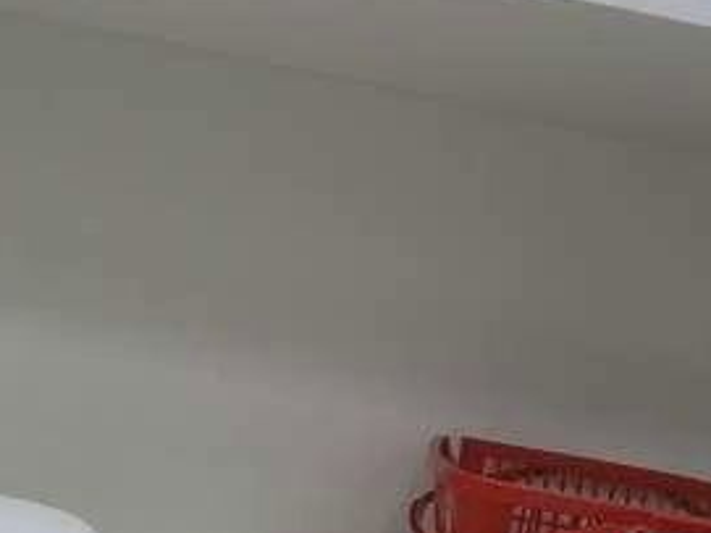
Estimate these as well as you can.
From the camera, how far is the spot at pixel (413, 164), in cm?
roughly 67.4 cm
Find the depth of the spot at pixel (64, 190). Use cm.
roughly 68.2 cm
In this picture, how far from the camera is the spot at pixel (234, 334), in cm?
roughly 67.3 cm
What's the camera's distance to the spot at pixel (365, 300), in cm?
roughly 67.1 cm
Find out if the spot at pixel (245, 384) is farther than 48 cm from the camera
yes
